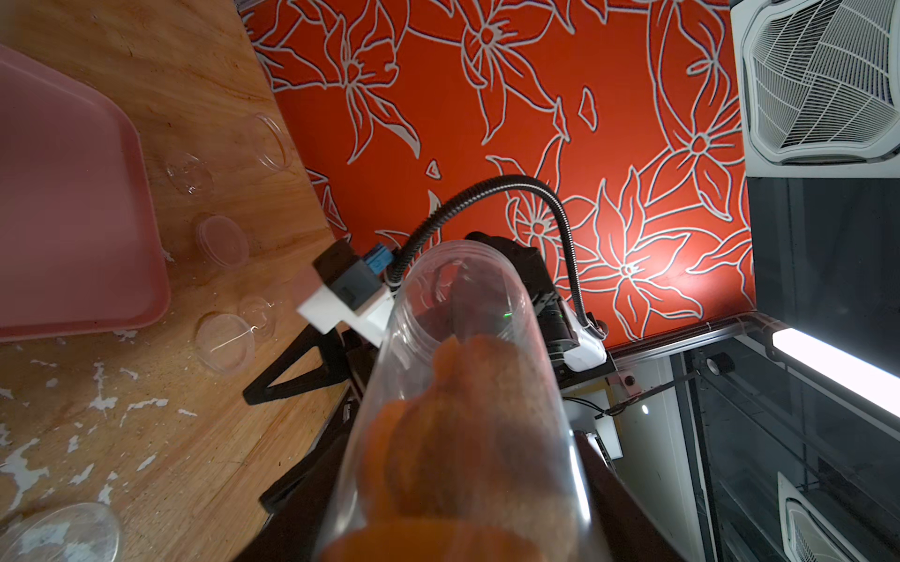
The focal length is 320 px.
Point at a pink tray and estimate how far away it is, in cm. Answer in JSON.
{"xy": [82, 266], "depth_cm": 25.9}
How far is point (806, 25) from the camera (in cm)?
147.8
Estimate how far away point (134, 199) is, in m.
0.313
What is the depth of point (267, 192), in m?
0.527
